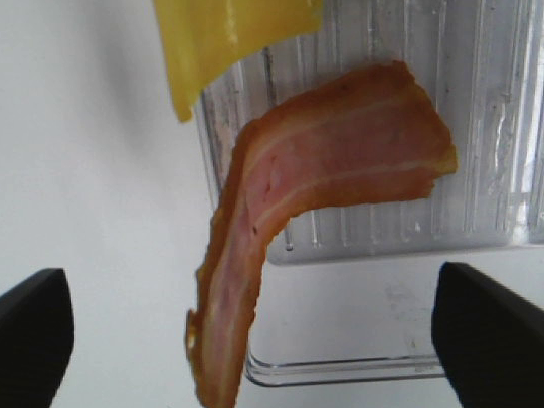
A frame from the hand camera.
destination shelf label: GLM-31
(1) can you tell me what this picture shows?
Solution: a strip of bacon, or something made to look like it, hangs over the edge of a clear ridged tray on a white surface, with a yellow piece above it and two dark gripper tips at the lower corners.
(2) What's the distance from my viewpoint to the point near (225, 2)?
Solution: 11.5cm.
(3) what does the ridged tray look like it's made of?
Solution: it looks like it's made of clear plastic.
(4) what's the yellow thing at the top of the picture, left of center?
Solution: a flat yellow piece with a pointed corner
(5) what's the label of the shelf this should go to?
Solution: GLM-31
